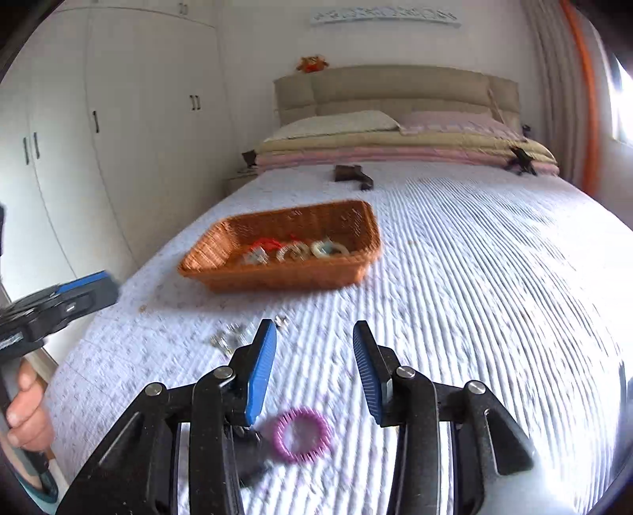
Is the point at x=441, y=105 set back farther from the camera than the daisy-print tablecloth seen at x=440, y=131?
No daisy-print tablecloth in this image
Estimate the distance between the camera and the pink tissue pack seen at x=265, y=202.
No pink tissue pack in view
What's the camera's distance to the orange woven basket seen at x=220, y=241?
17 inches
